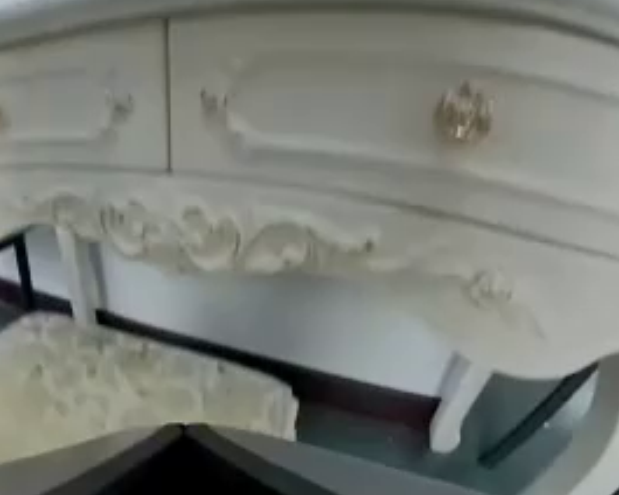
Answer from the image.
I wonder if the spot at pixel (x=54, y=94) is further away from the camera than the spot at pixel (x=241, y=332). No.
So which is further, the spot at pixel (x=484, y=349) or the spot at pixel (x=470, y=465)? spot at pixel (x=470, y=465)
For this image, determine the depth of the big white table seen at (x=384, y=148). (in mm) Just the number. 220
